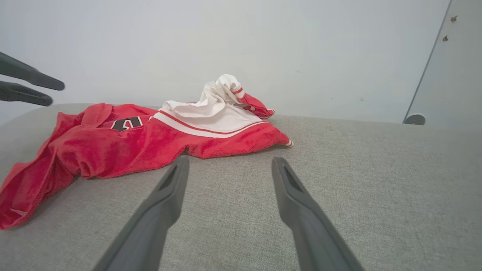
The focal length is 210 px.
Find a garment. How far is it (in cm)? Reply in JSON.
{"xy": [126, 148], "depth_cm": 25.5}
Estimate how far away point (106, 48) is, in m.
0.61
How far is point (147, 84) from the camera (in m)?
0.64
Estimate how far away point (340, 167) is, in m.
0.24
